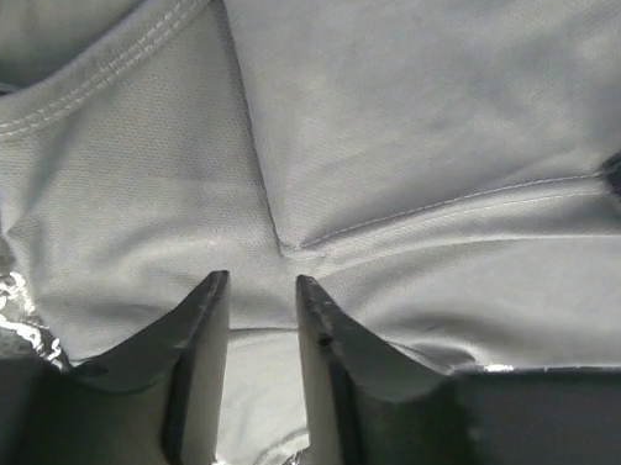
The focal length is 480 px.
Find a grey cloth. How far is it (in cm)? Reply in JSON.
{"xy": [410, 102], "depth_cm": 16.7}
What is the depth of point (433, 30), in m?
0.153
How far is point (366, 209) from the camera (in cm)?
19.4
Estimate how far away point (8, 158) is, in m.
0.153
